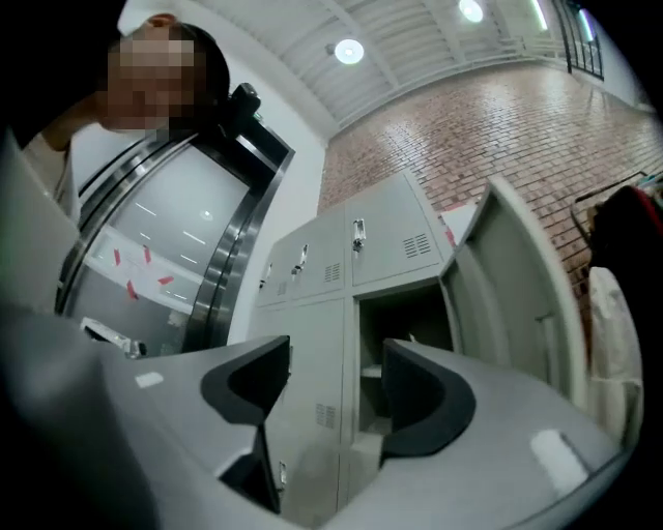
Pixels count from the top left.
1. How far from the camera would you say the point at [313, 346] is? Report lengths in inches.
About 18.0 inches
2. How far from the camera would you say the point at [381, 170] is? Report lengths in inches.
About 53.1 inches
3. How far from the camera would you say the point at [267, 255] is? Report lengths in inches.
About 40.5 inches
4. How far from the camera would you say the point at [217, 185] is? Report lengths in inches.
About 40.7 inches
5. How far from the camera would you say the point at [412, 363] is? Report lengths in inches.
About 2.8 inches
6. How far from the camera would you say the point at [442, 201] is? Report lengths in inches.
About 32.8 inches
